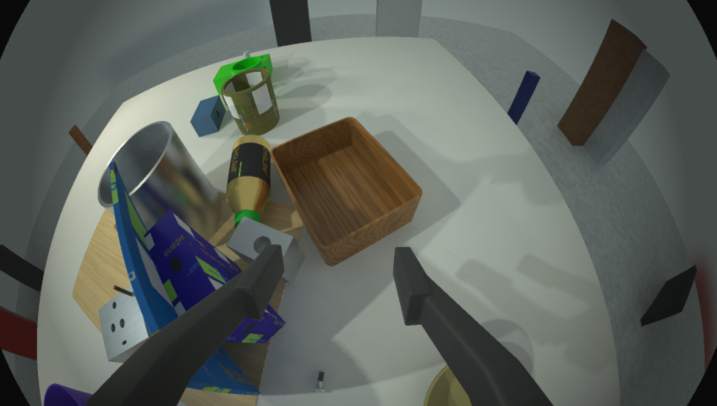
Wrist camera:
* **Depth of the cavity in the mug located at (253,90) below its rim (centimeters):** 8.2
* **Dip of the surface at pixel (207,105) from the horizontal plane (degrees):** 0
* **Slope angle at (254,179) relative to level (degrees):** 36
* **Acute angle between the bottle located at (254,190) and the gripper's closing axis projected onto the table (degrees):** 77
